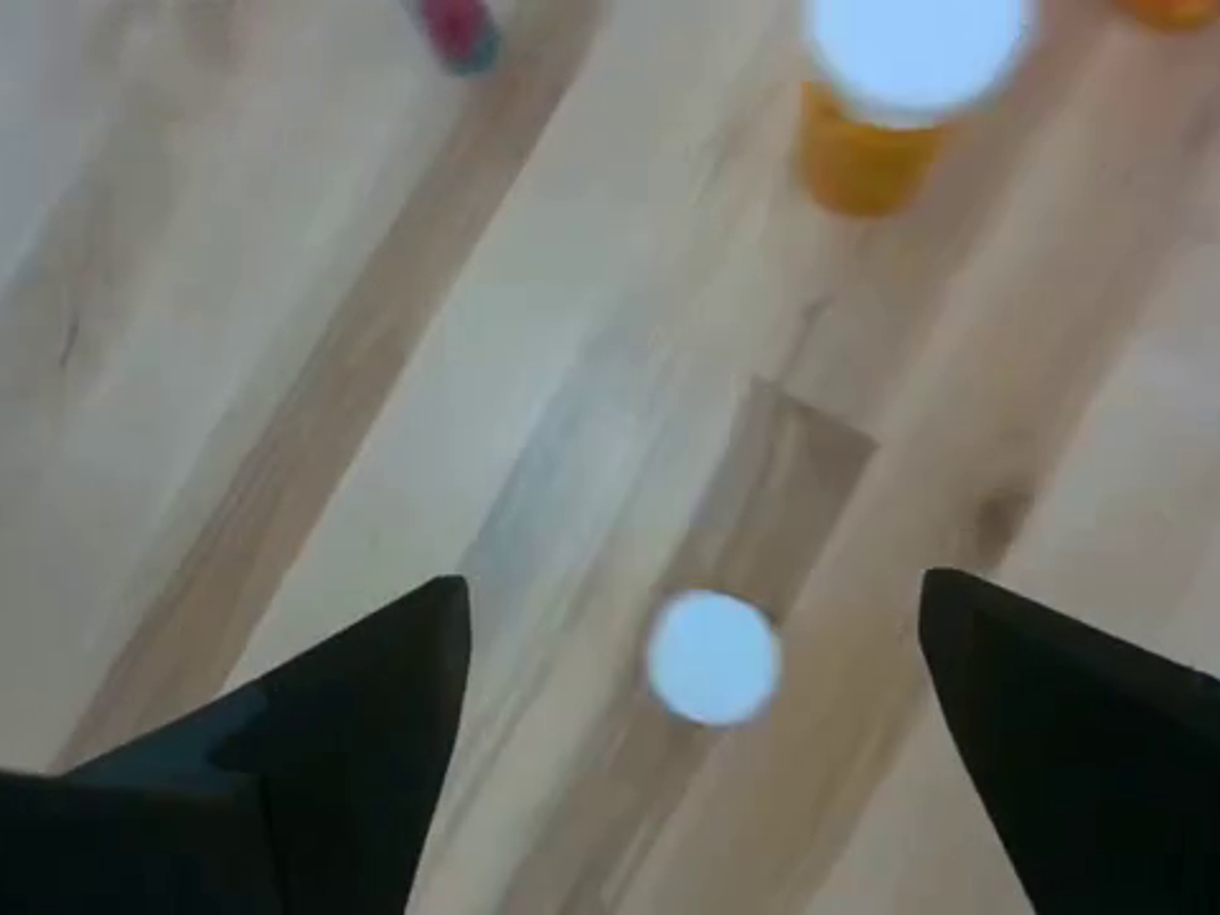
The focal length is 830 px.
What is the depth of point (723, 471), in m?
0.23
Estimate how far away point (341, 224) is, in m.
0.25
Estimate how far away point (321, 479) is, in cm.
24.8
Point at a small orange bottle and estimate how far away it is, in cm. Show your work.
Location: (712, 654)
Edge pixels: (711, 590), (711, 725)
Apparent size = 725 − 590 = 135 px
Actual size ≈ 2.7 cm
Depth = focal length × actual size / apparent size = 830 × 2.7 / 135 = 16.6 cm
